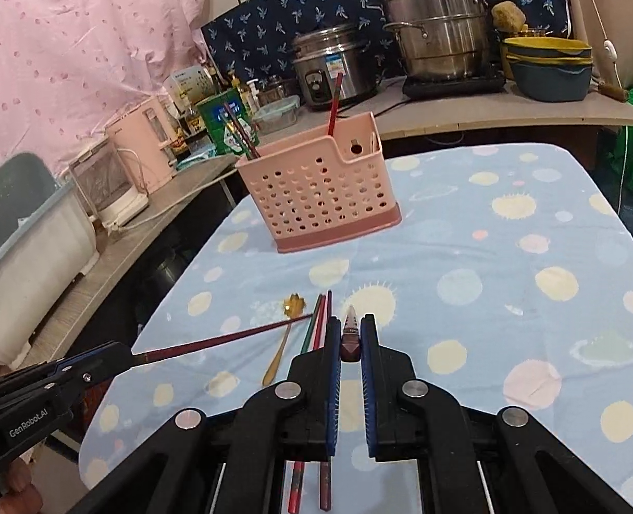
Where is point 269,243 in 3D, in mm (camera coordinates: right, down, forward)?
(-75, -20, 511)

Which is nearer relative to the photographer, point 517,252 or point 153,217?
point 517,252

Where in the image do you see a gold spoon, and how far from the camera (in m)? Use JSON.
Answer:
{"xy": [285, 338], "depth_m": 0.345}

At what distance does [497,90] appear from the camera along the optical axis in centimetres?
66.0

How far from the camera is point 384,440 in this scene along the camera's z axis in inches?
2.43

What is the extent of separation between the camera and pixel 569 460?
40 millimetres

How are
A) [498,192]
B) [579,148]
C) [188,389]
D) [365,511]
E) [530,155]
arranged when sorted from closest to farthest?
[365,511], [188,389], [498,192], [530,155], [579,148]

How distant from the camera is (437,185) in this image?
1.518ft

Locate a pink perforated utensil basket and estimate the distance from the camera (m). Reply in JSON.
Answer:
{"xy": [316, 192], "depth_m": 0.413}

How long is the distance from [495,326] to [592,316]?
9.7 centimetres

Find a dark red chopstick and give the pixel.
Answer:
(225, 341)

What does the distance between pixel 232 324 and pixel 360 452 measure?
0.766 feet

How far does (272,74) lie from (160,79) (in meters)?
0.485

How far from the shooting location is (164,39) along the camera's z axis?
0.957 metres

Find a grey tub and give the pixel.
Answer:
(22, 232)

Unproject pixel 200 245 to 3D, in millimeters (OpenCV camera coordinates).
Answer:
(-329, -32, 876)

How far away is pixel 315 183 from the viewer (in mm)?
404

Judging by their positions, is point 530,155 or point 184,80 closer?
point 530,155

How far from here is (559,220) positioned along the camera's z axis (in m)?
0.310

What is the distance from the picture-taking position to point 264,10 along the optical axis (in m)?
0.999

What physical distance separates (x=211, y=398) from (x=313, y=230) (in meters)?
0.255
